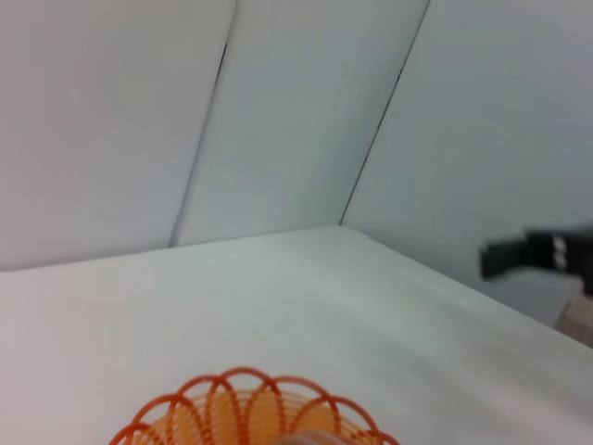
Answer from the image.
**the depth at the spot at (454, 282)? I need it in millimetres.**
around 877 mm

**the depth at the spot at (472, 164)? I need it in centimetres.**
around 88.0 cm

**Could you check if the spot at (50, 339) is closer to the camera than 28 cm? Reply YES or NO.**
NO

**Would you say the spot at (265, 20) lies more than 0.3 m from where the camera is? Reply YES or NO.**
YES

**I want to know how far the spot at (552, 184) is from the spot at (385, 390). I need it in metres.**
around 0.500 m

